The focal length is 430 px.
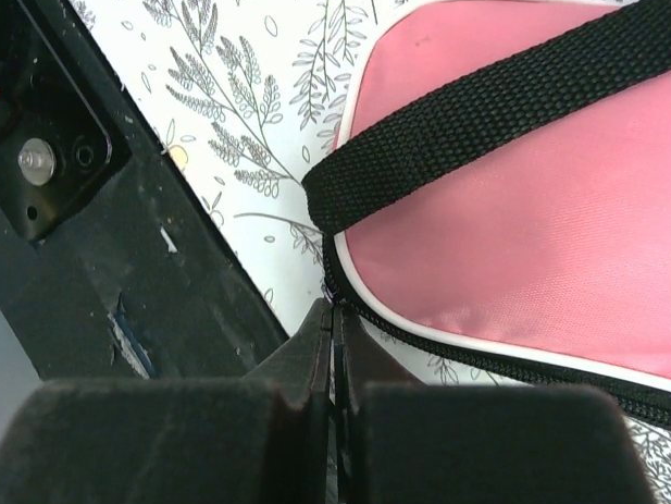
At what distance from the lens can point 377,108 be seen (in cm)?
13.2

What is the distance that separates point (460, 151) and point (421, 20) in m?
0.046

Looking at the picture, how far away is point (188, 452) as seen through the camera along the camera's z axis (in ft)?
0.101

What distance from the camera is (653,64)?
10.9 cm

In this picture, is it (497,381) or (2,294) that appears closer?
(497,381)

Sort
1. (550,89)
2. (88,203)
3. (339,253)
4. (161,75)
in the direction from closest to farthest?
1. (550,89)
2. (339,253)
3. (161,75)
4. (88,203)

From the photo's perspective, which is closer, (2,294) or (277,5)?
(277,5)

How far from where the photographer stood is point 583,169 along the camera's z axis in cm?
11.5

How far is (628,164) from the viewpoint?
0.372ft

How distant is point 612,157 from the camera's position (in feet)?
0.373

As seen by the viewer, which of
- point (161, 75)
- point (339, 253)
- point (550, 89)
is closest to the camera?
point (550, 89)

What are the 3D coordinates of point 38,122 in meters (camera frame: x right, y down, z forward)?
(-0.128, -0.056, 0.183)

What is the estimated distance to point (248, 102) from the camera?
0.157 m

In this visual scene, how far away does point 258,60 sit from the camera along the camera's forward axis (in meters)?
0.154

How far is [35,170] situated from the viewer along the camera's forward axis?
0.610ft

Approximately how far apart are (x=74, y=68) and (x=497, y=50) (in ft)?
0.551

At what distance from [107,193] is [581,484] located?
198 mm

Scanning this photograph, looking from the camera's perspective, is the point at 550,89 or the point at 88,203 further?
the point at 88,203

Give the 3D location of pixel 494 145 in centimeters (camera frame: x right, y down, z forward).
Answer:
(4.3, -2.9, 11.5)

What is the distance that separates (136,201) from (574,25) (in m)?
0.169

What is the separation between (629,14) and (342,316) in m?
0.111

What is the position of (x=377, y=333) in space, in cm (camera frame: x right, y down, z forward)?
(1.5, 2.8, 14.9)
